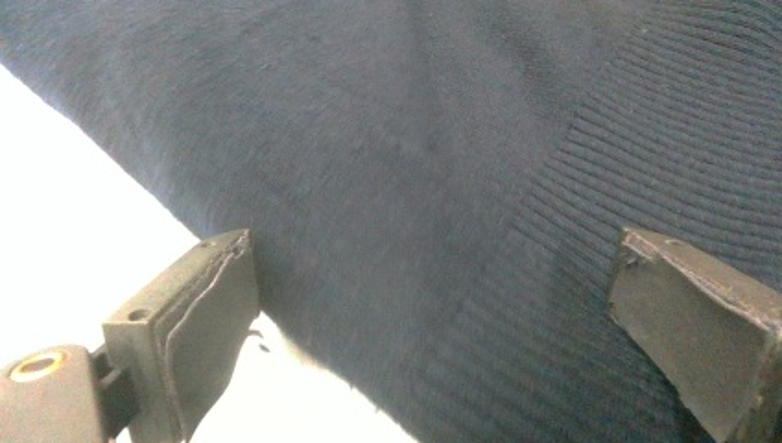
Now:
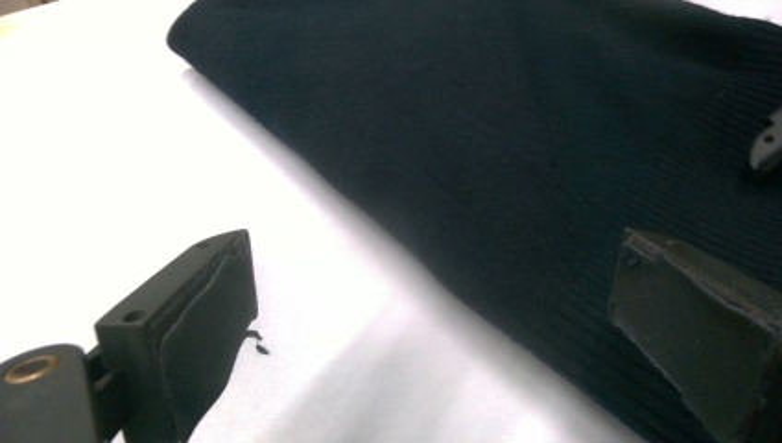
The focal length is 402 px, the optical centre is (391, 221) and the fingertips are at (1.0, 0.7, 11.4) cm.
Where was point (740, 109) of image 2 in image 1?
[666, 45]
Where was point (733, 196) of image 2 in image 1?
[670, 156]
